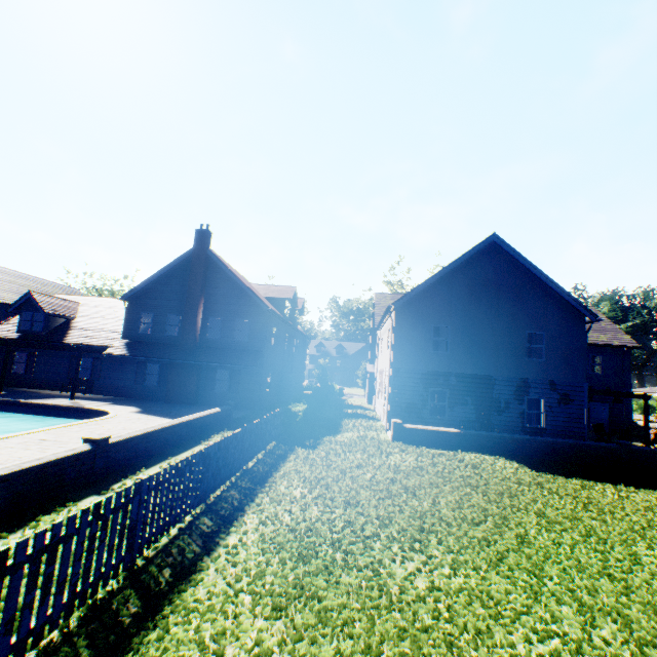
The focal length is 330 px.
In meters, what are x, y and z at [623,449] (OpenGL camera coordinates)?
(13.01, -5.32, -14.48)

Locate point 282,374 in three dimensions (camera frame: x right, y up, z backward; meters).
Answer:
(-4.08, -4.08, -29.34)

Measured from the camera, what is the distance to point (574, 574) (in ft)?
18.6

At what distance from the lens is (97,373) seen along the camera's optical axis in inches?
909

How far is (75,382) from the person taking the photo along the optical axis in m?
19.8

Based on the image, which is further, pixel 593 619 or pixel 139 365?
pixel 139 365

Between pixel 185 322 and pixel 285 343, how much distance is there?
10166 millimetres

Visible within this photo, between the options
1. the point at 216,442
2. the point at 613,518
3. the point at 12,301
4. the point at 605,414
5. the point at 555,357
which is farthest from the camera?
the point at 12,301

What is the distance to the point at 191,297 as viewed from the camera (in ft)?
74.4

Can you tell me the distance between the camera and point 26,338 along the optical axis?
2366 centimetres

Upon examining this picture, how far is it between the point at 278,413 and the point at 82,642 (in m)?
10.4

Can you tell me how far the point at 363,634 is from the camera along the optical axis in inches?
156

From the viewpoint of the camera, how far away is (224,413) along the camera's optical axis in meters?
16.2

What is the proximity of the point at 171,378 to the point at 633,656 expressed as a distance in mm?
23005

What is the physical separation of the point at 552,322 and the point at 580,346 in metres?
1.84

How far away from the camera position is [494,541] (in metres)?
6.54

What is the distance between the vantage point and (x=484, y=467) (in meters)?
12.1

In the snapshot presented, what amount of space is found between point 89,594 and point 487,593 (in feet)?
18.1

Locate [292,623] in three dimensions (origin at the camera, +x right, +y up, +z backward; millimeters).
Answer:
(-449, -3632, -4043)

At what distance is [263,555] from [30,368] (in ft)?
88.9

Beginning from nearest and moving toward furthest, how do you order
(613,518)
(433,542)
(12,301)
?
(433,542) → (613,518) → (12,301)

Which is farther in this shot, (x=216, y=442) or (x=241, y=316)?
(x=241, y=316)

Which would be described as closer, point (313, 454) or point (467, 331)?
point (313, 454)
